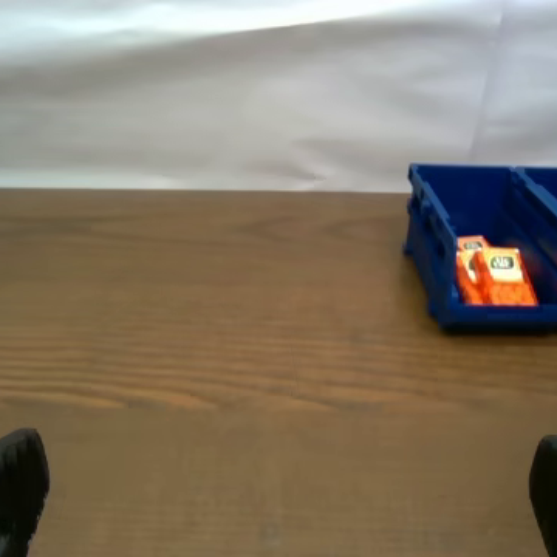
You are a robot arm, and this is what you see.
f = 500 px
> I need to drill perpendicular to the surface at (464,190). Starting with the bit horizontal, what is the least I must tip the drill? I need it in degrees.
5 deg
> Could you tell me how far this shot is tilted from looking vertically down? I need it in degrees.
57 deg
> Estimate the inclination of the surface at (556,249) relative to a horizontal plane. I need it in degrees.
89 deg
